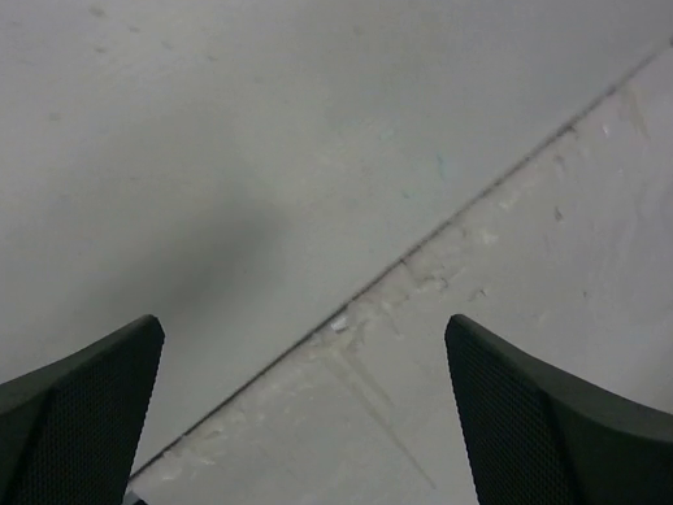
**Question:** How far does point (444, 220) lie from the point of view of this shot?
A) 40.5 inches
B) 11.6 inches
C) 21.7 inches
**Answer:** B) 11.6 inches

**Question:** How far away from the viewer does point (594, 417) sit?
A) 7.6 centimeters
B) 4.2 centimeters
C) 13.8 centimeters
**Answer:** A) 7.6 centimeters

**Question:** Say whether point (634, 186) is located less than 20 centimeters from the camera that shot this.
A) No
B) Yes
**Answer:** A) No

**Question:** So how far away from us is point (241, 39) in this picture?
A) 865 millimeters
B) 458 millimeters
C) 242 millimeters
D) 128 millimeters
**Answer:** C) 242 millimeters

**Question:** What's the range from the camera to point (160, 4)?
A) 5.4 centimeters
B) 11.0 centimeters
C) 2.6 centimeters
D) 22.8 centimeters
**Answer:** D) 22.8 centimeters

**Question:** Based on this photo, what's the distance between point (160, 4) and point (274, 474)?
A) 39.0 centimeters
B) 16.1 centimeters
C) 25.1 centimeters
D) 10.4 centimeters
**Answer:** C) 25.1 centimeters

